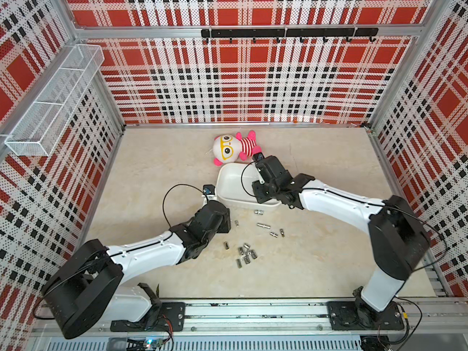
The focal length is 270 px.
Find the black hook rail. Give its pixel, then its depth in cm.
(230, 33), 89.6 cm
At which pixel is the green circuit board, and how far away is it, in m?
(133, 343), 0.734 m
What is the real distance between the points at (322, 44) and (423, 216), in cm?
72.1
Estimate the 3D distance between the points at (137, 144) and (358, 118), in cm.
102.2
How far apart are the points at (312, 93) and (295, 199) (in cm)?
67.6
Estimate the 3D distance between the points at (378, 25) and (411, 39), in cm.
15.0
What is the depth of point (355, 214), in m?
0.514
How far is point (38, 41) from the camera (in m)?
0.767
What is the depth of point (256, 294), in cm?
79.4
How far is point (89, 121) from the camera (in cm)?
104.7
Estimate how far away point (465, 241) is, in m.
0.781
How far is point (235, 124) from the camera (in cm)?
131.3
